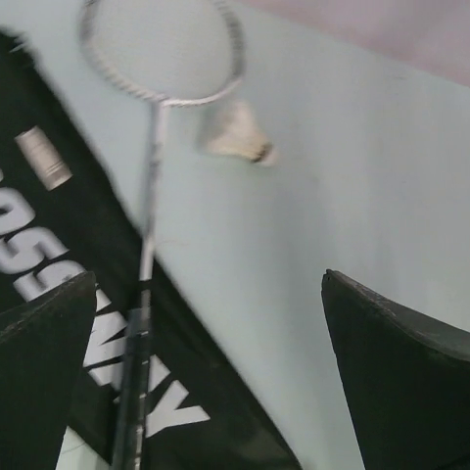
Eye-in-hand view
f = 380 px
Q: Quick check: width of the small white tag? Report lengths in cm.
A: 2.7
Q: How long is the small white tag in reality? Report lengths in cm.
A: 6.1
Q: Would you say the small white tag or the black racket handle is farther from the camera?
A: small white tag
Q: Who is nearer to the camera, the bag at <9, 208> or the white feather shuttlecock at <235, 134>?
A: bag
